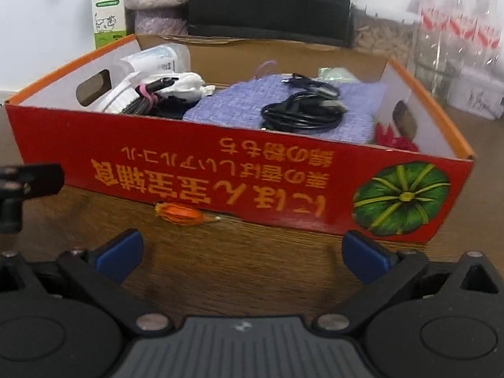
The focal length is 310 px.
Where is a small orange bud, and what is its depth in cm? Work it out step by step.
Pixel: (182, 214)
Edges: (154, 207), (211, 222)
Apparent size = √((211 - 154)² + (222 - 207)²) = 59 px
Physical size ≈ 3.8 cm
Depth = focal length × physical size / apparent size = 310 × 3.8 / 59 = 20.0 cm
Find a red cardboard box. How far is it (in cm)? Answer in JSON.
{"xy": [244, 175], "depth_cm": 17.2}
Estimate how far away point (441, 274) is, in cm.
7.5
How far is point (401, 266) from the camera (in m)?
0.077
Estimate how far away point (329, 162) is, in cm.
15.6
